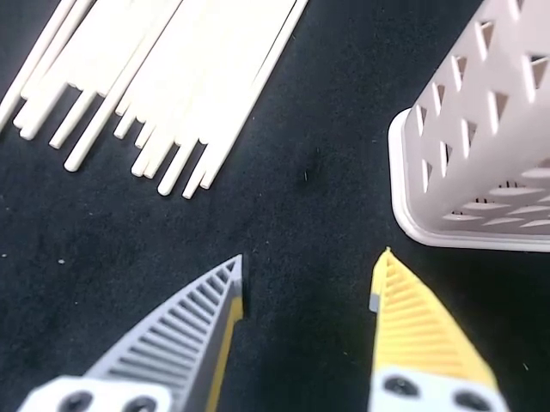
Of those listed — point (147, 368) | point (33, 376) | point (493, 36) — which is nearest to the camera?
point (147, 368)

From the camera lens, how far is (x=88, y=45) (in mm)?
201

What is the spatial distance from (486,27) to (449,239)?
8.9cm

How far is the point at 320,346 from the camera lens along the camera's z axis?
163 mm

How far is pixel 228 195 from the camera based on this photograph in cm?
18.1

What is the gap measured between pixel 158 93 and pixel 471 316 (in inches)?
7.02

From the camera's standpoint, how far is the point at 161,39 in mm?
205

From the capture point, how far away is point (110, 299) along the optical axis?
0.536ft

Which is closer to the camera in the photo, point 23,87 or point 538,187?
point 538,187

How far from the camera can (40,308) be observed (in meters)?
0.160

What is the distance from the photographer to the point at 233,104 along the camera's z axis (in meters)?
0.195

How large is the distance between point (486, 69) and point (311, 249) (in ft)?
0.314

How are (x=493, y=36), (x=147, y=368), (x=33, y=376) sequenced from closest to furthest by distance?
(x=147, y=368) → (x=493, y=36) → (x=33, y=376)

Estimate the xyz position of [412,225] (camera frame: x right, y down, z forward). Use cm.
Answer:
(6.6, 1.1, 17.6)

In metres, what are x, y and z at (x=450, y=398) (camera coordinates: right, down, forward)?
(0.033, 0.036, 0.071)

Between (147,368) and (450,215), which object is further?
(450,215)

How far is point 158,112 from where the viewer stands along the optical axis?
19.1cm

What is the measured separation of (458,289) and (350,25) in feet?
0.488

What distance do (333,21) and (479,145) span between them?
13.0 cm

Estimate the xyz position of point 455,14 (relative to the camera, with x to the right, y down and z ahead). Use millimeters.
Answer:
(109, -107, 225)

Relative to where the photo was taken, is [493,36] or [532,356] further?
[532,356]

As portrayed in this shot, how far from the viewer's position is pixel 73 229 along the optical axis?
6.75 inches

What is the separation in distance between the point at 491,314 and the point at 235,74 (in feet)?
0.539
